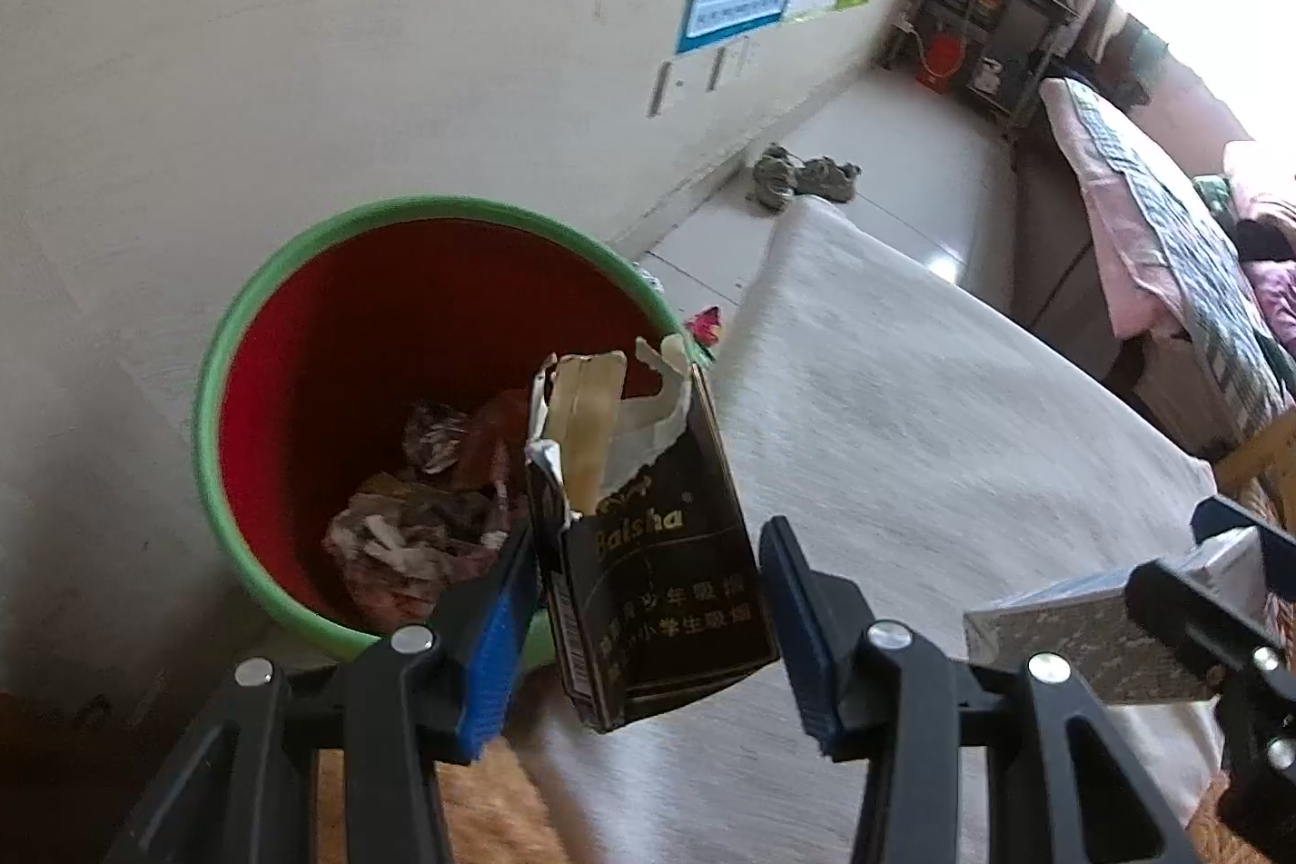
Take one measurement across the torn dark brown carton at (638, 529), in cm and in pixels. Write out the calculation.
True span ~ 4.4 cm
Opposite edges: (539, 555), (738, 505)
Span in pixels = sqrt((738 - 539)**2 + (555 - 505)**2) = 205 px
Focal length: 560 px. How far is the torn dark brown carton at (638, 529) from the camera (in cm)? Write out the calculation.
Depth = focal length * true span / span in pixels = 560 * 4.4 / 205 = 12.0 cm
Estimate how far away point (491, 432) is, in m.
0.34
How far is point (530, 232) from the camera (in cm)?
29.1
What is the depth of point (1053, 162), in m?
1.25
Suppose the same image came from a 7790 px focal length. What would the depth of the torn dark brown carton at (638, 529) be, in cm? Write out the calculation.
Depth = focal length * true span / span in pixels = 7790 * 4.4 / 205 = 167.2 cm
